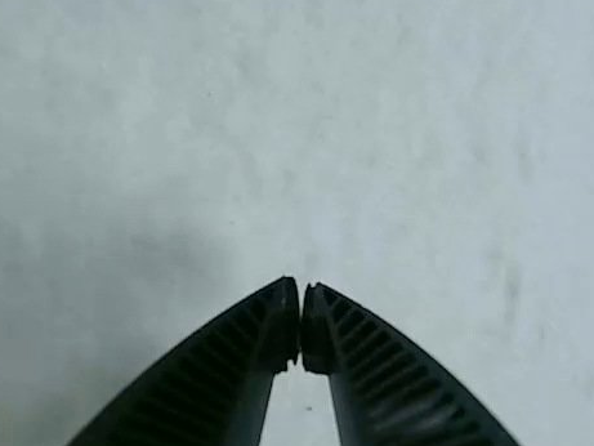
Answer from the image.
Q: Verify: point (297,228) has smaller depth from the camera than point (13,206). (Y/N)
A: N
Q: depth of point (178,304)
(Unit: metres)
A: about 0.154 metres
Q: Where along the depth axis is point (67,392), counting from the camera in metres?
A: about 0.142 metres
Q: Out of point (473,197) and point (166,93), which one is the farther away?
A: point (473,197)
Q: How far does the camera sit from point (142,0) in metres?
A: about 0.161 metres
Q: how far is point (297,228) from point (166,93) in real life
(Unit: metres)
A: about 0.051 metres
